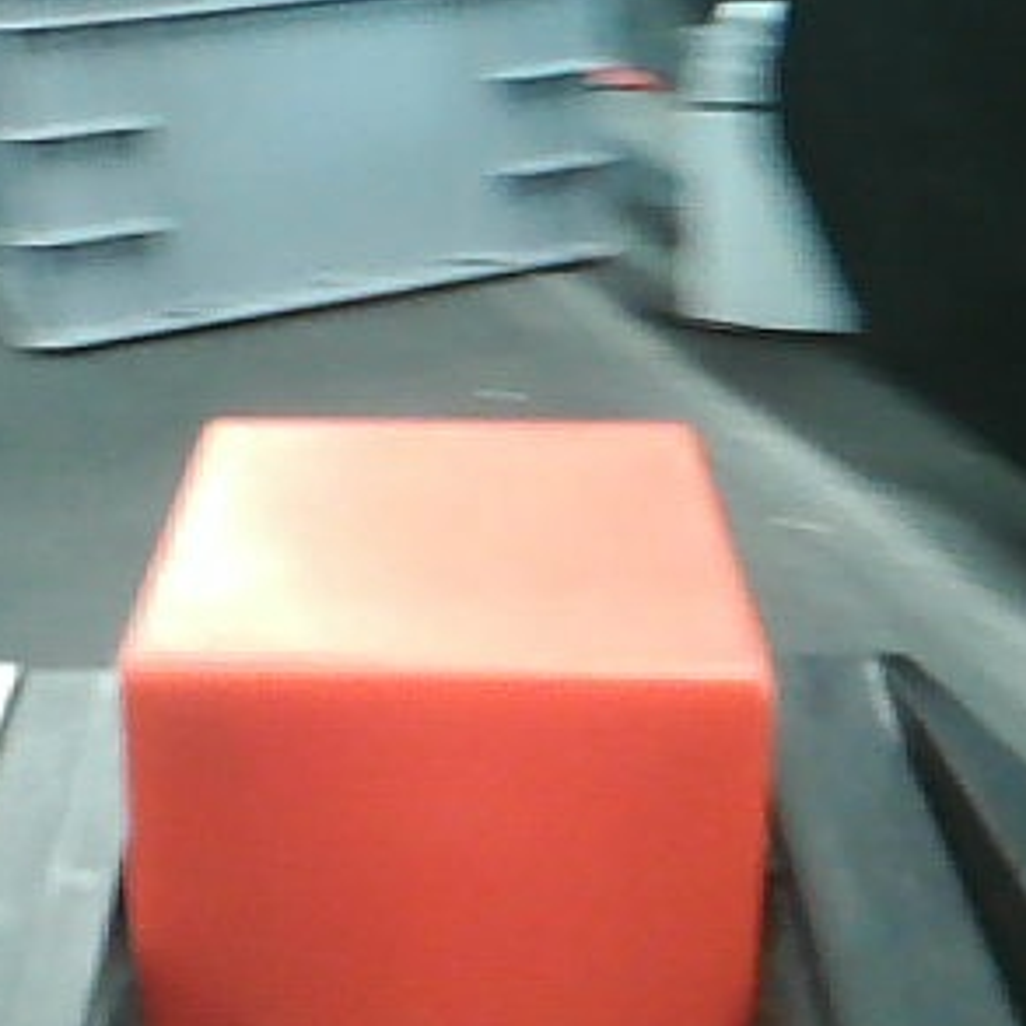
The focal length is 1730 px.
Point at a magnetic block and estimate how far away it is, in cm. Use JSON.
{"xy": [446, 789], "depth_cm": 8.6}
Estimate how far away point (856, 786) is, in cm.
9.3
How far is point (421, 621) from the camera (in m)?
0.088
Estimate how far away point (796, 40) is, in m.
0.758
